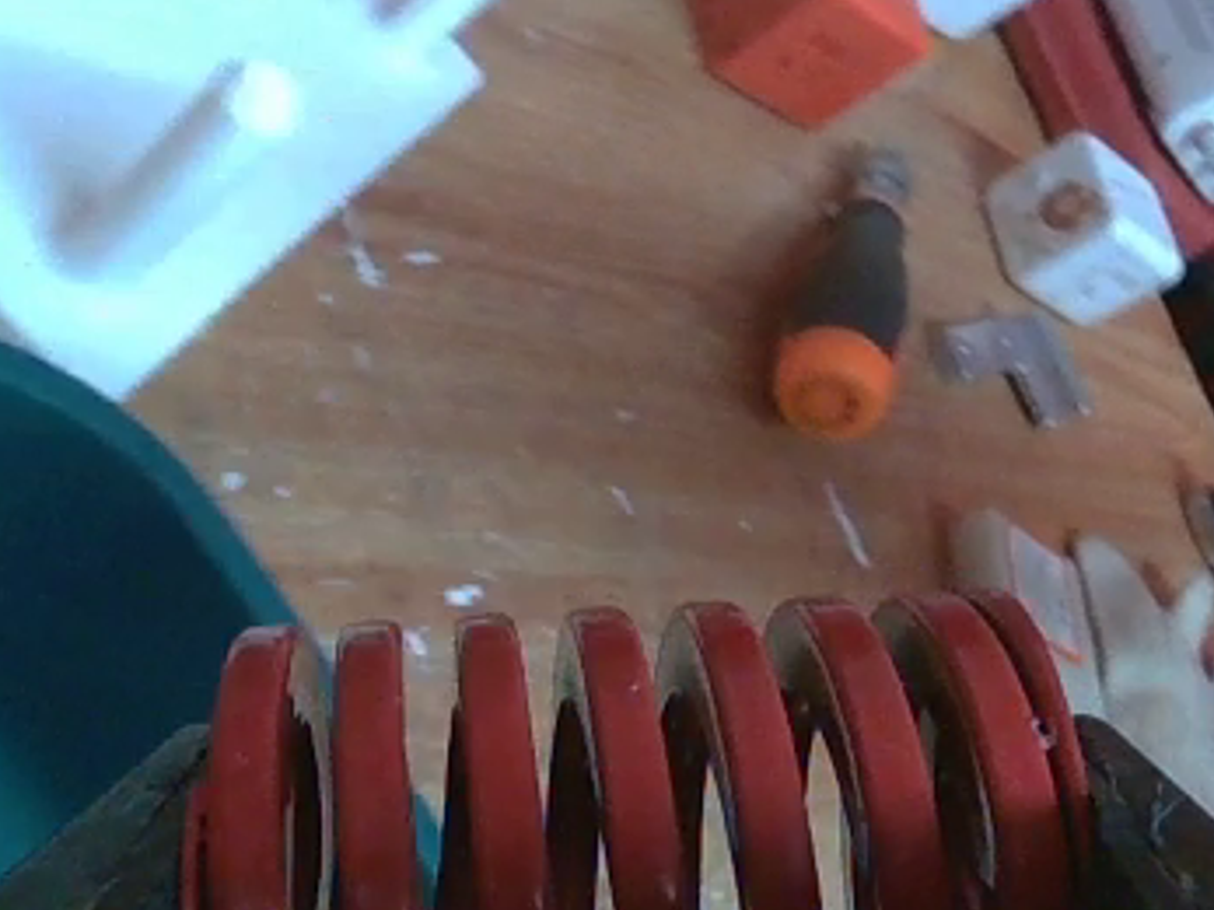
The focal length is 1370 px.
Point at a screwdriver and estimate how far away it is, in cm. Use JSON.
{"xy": [841, 323], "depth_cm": 39.1}
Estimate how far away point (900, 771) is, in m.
0.083
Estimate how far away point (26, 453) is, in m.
0.170
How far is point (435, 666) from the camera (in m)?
0.275
